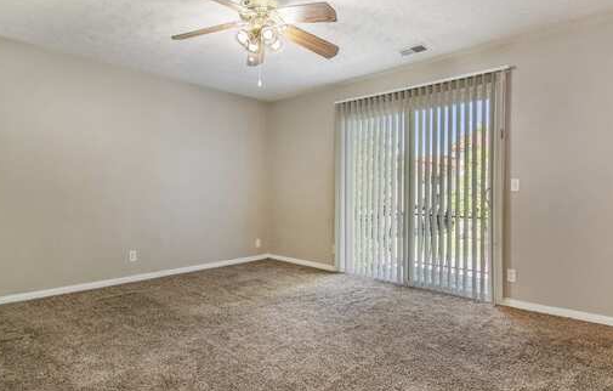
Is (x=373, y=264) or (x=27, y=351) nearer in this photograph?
(x=27, y=351)

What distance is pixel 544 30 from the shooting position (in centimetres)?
345

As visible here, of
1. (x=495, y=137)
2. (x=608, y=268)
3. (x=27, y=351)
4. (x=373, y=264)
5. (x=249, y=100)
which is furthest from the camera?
(x=249, y=100)

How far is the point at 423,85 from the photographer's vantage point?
14.1 feet

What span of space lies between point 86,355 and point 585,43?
4.67m

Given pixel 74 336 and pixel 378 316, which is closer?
pixel 74 336

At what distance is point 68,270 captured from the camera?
4117mm

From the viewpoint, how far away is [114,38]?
144 inches

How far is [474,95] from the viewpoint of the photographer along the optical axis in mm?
3915

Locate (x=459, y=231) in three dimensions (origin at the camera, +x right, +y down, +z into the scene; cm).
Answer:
(160, 37, 398)

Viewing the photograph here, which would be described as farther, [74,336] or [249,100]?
[249,100]

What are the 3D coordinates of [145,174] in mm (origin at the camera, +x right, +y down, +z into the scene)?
(-2035, -269, 4737)

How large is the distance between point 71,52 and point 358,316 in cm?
404

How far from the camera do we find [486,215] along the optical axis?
3824 millimetres

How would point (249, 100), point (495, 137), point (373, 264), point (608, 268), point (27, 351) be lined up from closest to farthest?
point (27, 351), point (608, 268), point (495, 137), point (373, 264), point (249, 100)

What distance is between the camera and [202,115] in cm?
532

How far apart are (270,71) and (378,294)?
2925mm

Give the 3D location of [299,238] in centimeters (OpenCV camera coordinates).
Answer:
(-11, 66, 579)

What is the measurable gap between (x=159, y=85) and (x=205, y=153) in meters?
1.08

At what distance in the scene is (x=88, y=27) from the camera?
11.2 ft

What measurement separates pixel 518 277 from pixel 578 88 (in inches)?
70.9

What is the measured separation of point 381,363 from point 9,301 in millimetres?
3618

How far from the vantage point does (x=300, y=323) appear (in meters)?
3.22
